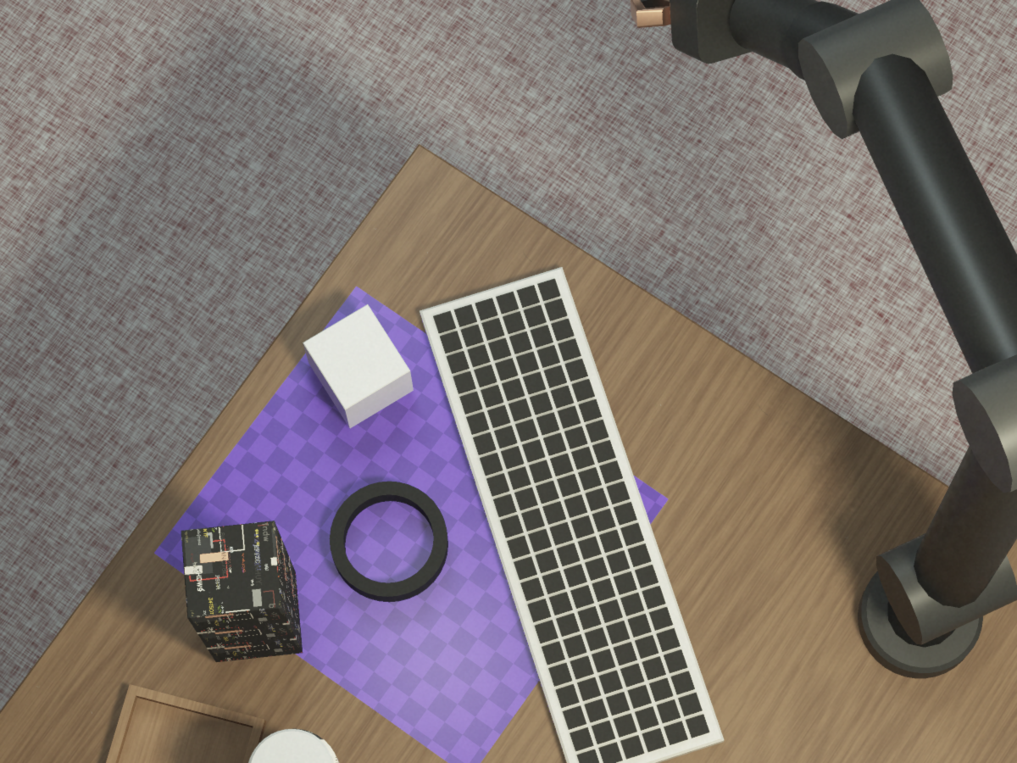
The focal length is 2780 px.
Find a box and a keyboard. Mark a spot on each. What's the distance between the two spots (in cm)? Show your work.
Box: at (358, 366), depth ≈ 234.5 cm
Keyboard: at (569, 525), depth ≈ 235.6 cm
Offset across the image ≈ 22.3 cm
Depth offset = 235.6 - 234.5 = 1.1 cm
Total distance = √(offset across the image² + depth offset²) = √(22.3² + 1.1²) = 22.3 cm
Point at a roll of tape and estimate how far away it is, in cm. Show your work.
Position in the image: (376, 497)
Edge pixels: (389, 481), (389, 601)
Apparent size = 601 - 481 = 120 px
Physical size ≈ 10.2 cm
Distance = focal length × physical size / apparent size = 2780 × 10.2 / 120 = 236.3 cm
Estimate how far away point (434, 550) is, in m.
2.341
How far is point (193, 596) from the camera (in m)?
2.154
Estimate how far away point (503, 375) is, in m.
2.389
